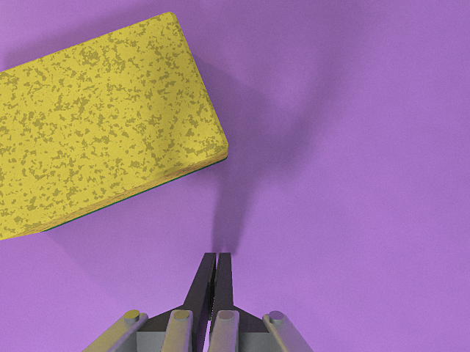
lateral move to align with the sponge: left: 51 millimeters
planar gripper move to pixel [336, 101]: right: 69 millimeters / up: 89 millimeters
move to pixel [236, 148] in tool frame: right: 9 millimeters / up: 61 millimeters / forward: 25 millimeters
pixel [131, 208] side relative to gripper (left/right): left
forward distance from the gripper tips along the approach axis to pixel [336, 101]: 33 millimeters
